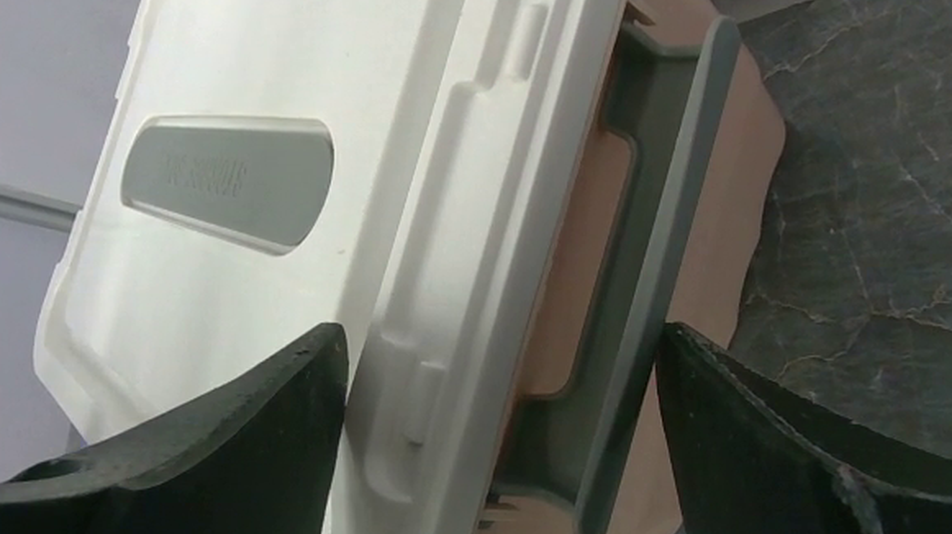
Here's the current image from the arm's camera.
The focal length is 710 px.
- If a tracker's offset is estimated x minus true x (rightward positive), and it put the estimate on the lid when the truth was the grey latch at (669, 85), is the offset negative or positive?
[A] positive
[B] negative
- B
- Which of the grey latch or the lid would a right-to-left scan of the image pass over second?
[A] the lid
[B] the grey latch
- A
